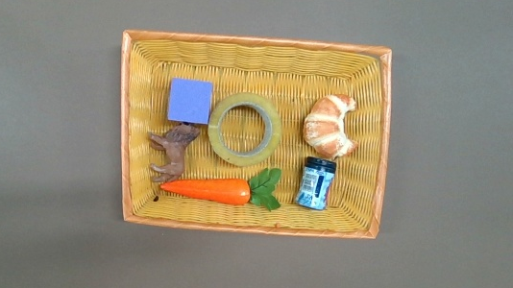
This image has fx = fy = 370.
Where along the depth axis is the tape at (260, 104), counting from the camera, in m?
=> around 0.559 m
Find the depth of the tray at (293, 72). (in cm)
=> around 59.4 cm
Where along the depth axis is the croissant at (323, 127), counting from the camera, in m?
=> around 0.564 m
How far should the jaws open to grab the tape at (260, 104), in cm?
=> around 11.0 cm
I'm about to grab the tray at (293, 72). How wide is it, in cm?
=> around 39.9 cm
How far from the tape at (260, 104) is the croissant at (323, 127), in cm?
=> around 10.2 cm
